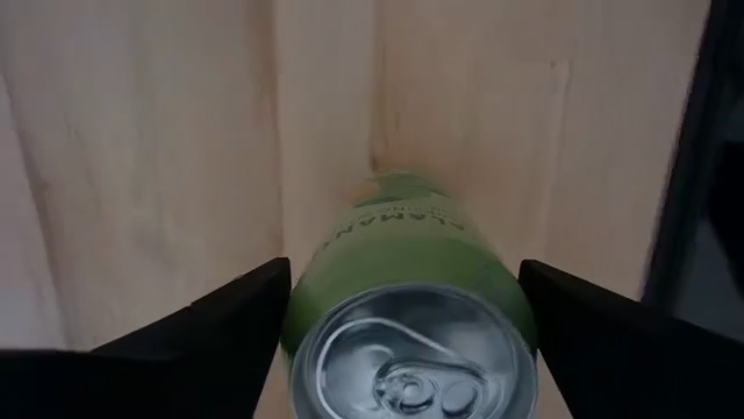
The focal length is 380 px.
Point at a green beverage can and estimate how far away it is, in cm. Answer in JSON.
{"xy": [409, 336], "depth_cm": 7.9}
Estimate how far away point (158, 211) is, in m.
0.201
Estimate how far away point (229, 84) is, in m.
0.184
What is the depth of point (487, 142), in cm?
18.8
